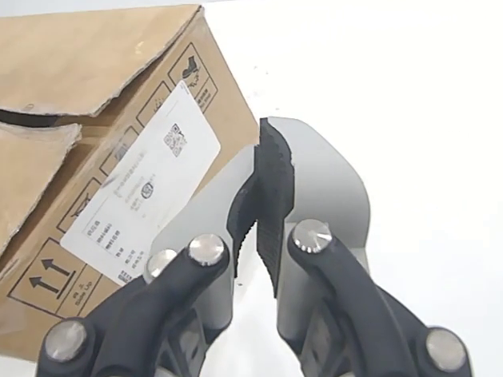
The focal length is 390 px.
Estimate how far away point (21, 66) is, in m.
0.300
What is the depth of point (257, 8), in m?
0.547
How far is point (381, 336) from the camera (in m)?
0.067
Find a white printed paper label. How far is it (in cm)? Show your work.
Pixel: (141, 177)
Endpoints: (92, 267), (201, 113)
Size in pixels = √((201 − 92)² + (267 − 113)²) = 189 px
True size ≈ 12.5 cm
Depth = focal length × true size ÷ size in pixels = 390 × 12.5 ÷ 189 = 25.8 cm
